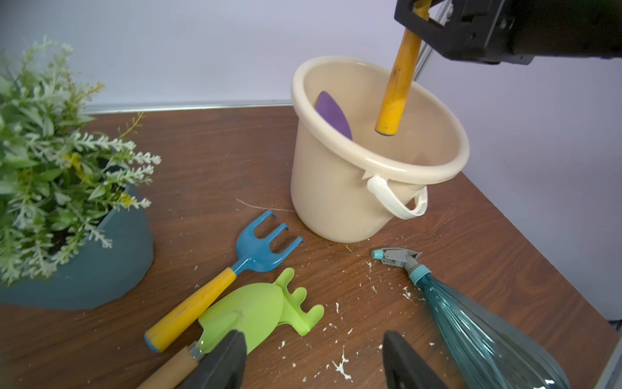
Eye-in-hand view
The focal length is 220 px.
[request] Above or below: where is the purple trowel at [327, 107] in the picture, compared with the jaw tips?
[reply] Above.
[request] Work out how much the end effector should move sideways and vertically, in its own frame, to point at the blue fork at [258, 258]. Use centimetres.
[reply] Left 7.1 cm / down 10.0 cm.
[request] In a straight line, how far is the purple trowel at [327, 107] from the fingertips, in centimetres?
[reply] About 28.8 cm.
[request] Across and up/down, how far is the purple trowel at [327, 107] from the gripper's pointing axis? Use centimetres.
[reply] Right 2.3 cm / up 6.8 cm.
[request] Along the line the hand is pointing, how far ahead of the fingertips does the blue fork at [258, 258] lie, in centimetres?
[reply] About 17.1 cm.
